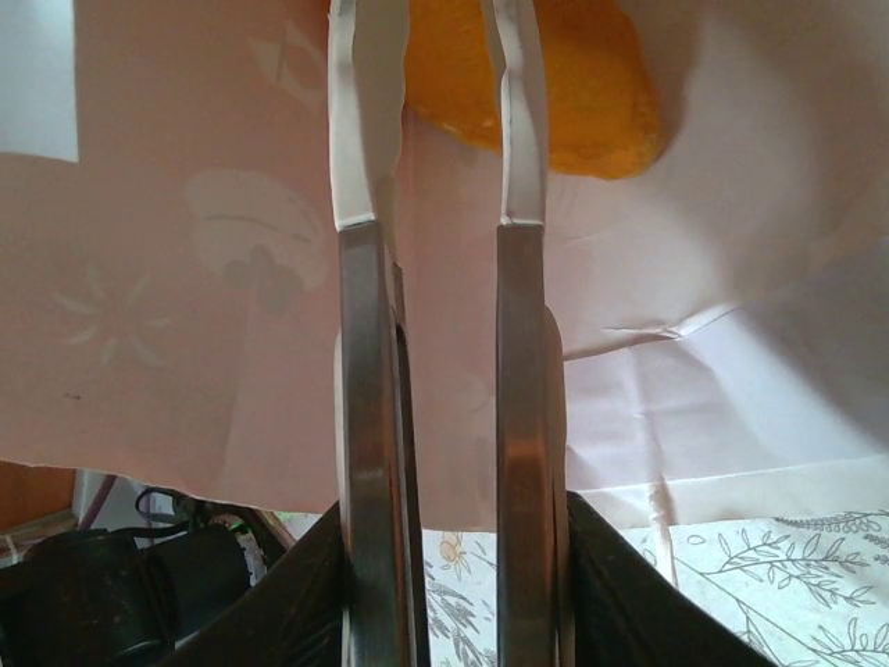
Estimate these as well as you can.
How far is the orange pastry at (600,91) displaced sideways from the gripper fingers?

right: 2.0 inches

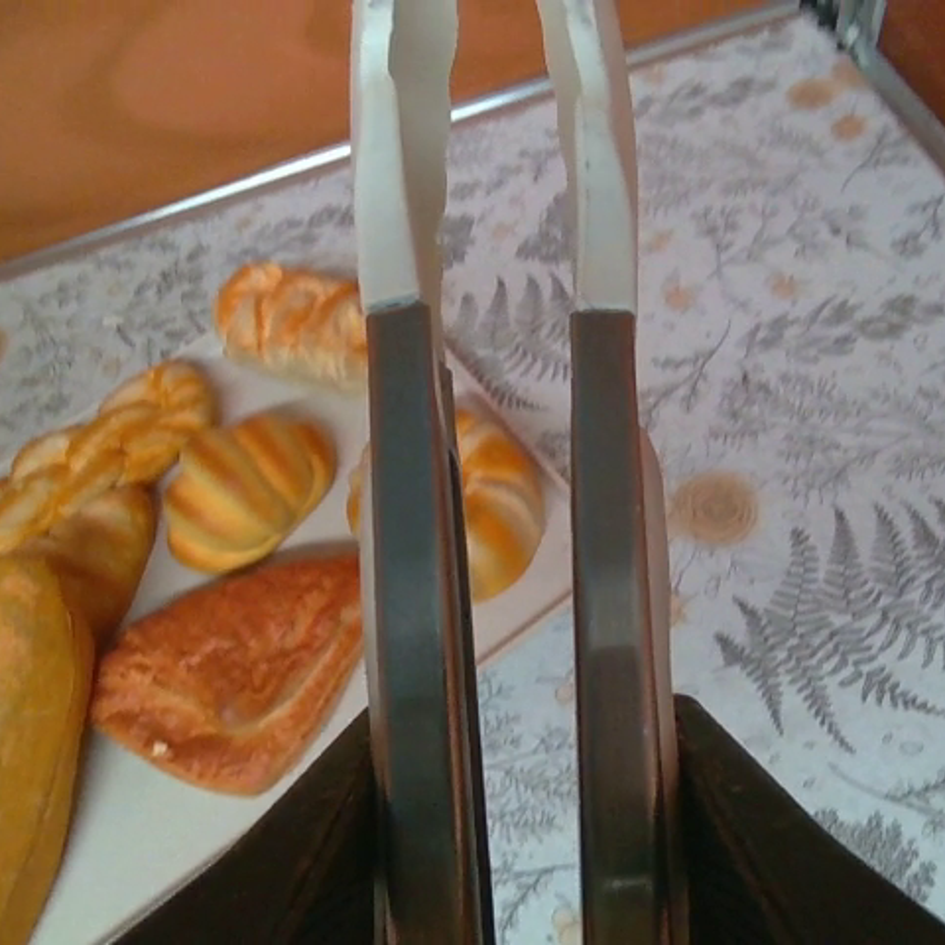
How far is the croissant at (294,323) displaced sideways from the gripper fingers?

left: 4.7 inches

